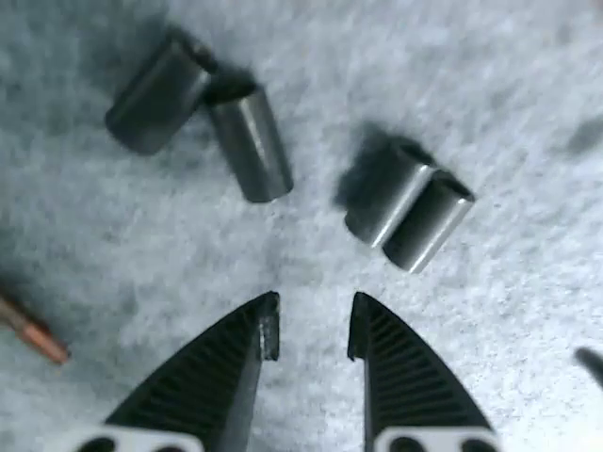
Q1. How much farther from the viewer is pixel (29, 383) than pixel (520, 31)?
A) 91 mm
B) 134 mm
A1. A

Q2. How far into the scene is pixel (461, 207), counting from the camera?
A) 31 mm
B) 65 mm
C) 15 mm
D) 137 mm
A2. D

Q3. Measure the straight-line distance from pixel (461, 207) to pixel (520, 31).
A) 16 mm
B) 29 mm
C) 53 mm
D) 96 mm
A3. C

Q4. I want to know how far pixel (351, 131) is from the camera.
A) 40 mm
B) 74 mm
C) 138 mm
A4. C

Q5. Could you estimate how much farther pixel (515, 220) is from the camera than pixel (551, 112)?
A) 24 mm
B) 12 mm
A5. A

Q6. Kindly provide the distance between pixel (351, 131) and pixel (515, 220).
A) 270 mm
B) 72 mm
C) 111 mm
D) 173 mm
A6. B

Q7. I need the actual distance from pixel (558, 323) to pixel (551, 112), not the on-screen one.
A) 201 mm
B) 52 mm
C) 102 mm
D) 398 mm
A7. C

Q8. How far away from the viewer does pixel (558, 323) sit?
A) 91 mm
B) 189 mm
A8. B

